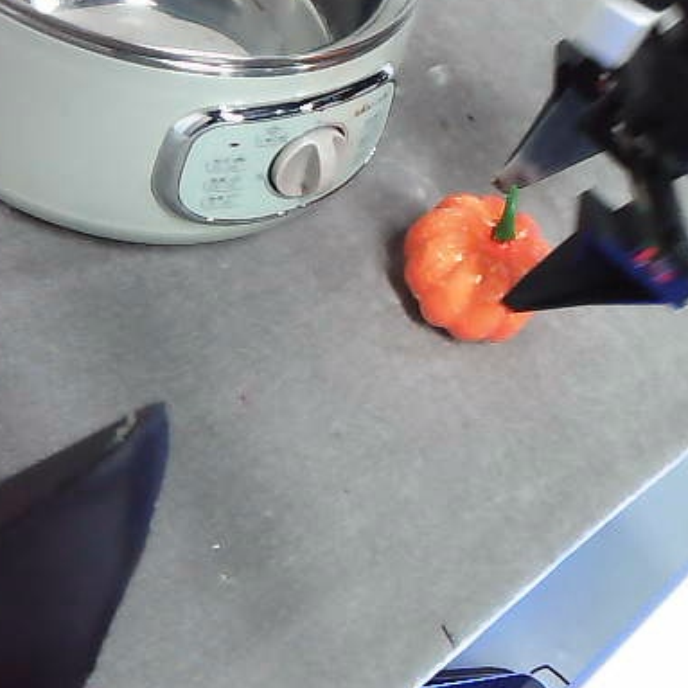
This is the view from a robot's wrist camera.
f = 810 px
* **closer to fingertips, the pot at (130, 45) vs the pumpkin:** the pot
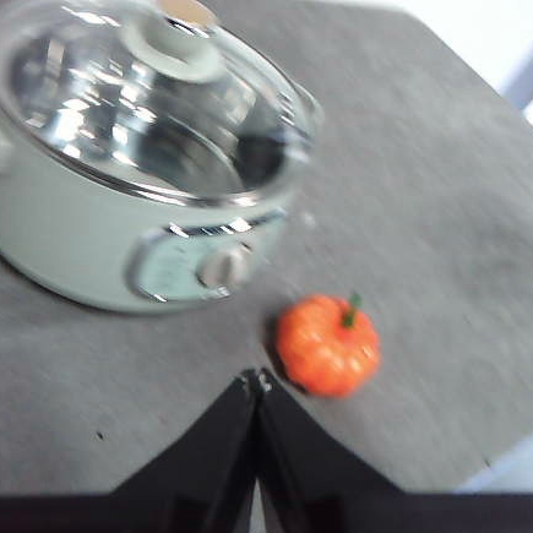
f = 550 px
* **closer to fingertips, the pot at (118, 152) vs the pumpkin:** the pumpkin
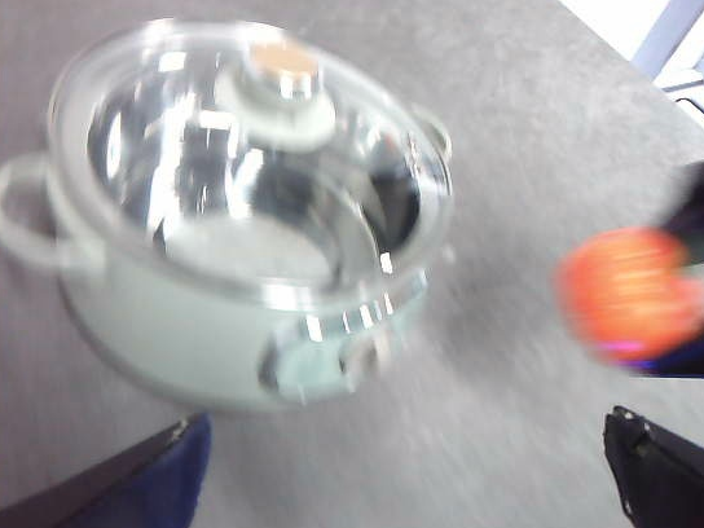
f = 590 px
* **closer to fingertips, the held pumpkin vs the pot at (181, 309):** the held pumpkin
